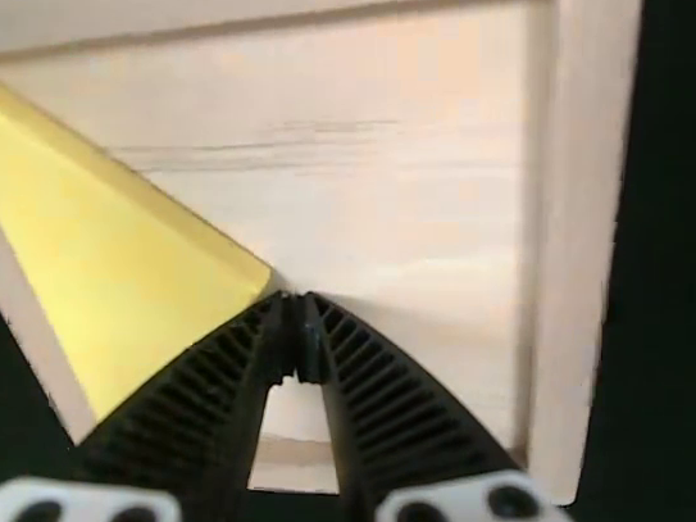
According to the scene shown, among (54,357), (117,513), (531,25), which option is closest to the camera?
(117,513)

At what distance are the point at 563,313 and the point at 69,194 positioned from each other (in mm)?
105

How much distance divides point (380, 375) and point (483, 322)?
39 millimetres

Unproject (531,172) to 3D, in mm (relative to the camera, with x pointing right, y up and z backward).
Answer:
(35, 17, -110)

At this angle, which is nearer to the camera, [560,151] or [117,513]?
[117,513]

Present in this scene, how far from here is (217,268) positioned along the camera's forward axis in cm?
12.5

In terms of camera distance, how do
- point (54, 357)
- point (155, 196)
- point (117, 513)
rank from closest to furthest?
point (117, 513) → point (155, 196) → point (54, 357)

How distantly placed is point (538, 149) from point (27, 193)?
10.3 centimetres

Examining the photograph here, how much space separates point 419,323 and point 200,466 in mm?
64

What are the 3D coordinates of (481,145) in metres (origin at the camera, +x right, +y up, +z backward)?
(0.025, 0.022, -0.108)

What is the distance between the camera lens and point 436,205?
0.117m

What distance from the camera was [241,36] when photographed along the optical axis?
101 mm

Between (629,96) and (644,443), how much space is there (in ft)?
0.305

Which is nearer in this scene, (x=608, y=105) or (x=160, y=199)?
(x=608, y=105)

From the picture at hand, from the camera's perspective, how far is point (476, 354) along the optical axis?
0.453ft

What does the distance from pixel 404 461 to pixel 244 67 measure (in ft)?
0.236

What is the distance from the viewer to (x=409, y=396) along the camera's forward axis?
0.320ft

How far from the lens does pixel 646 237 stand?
0.118 meters

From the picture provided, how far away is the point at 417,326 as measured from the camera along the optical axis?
5.33 inches

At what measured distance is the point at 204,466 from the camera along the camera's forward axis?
85mm

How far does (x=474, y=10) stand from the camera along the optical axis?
9.5 cm

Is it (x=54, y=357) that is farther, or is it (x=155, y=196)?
(x=54, y=357)

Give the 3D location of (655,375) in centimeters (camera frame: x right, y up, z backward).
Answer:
(7.0, -2.6, -13.8)
